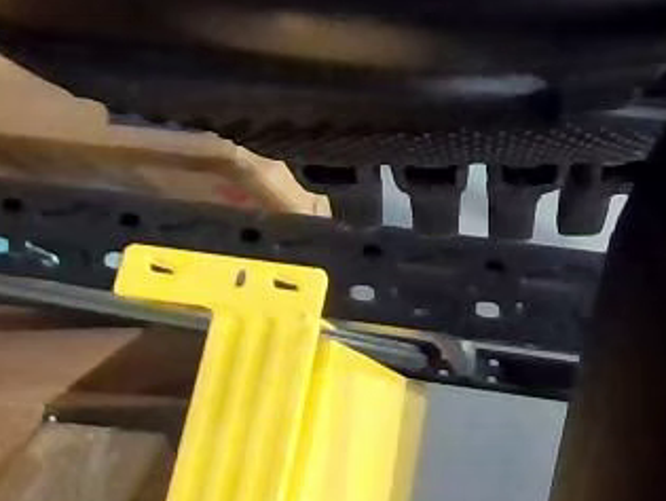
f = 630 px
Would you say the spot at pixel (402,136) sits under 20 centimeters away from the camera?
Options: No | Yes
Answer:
Yes
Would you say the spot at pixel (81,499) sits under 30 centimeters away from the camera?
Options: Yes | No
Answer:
No
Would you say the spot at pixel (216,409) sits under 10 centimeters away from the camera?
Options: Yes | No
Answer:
No
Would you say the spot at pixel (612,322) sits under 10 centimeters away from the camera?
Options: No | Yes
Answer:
Yes
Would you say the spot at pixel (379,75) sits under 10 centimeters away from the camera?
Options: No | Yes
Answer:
Yes
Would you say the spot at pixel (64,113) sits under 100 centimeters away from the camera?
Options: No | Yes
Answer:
Yes
